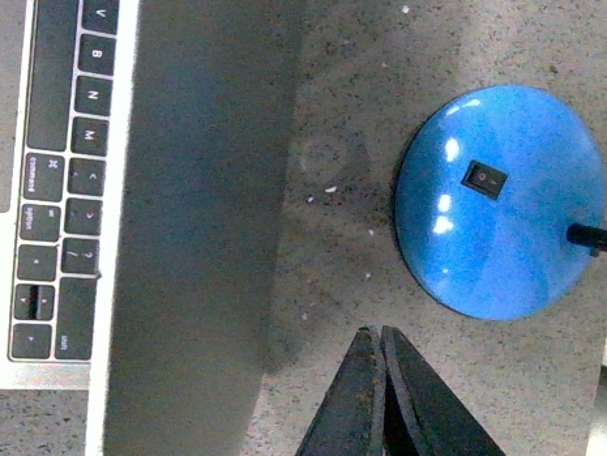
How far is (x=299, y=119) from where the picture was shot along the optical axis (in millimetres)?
280

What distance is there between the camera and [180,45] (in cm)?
8.2

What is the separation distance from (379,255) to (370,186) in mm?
40

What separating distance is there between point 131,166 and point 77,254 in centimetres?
20.8

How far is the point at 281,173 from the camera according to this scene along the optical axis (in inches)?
10.13

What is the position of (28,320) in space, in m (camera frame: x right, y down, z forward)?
(-0.132, 0.045, 0.254)

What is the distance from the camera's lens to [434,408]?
75 mm

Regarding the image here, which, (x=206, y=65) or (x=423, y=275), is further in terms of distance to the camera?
(x=423, y=275)

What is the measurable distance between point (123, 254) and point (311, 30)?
23.7 centimetres

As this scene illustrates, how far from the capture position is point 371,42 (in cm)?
28.5

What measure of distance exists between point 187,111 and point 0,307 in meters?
0.210

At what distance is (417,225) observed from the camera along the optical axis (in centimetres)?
28.8

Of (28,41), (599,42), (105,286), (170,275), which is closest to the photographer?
(105,286)

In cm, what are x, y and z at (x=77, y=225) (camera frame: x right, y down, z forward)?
(-10.8, -0.1, 25.3)

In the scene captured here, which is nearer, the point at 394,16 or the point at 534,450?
the point at 394,16

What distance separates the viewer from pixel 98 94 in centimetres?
24.9

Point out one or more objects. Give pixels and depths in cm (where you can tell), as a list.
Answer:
- worktop (343, 77): 28.3 cm
- laptop (186, 235)

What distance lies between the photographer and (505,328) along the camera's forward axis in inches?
12.81
